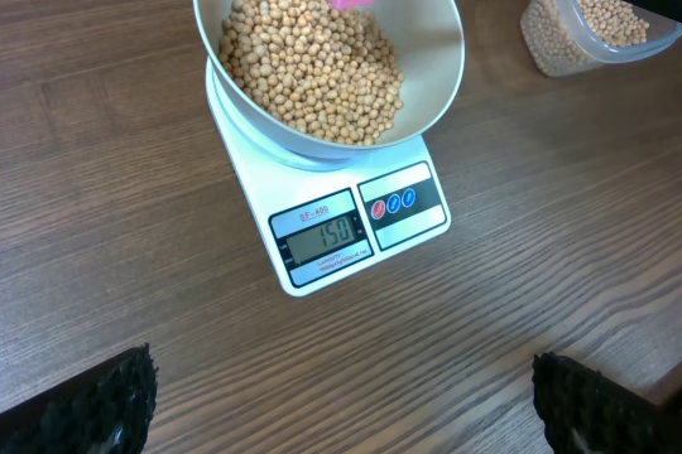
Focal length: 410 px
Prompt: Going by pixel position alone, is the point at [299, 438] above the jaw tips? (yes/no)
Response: no

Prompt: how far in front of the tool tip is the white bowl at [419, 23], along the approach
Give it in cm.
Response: 26.0 cm

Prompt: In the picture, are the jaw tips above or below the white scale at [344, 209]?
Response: below

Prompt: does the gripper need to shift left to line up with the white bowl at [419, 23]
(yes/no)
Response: no

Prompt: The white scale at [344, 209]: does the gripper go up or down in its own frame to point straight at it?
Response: down

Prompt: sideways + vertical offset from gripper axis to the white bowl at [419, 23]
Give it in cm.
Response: right 4.7 cm; up 7.6 cm

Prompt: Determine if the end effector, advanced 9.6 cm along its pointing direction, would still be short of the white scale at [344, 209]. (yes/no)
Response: yes

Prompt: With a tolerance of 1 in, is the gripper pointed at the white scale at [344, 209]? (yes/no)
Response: no

